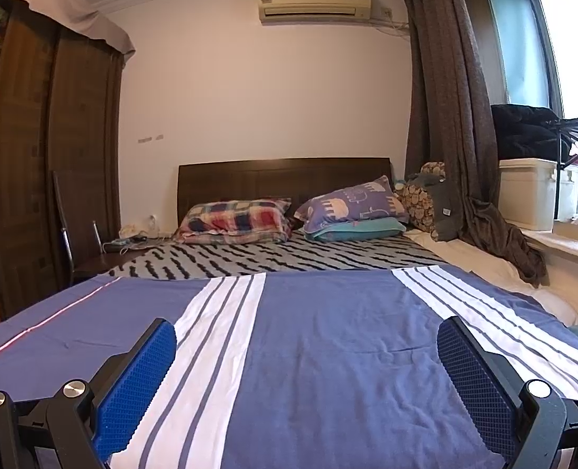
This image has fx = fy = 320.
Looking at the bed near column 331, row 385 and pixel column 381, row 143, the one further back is pixel column 381, row 143.
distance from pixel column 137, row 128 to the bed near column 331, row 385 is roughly 2.39 metres
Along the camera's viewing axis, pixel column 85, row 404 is 0.06 metres out.
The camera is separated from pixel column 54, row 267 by 1.57 metres.
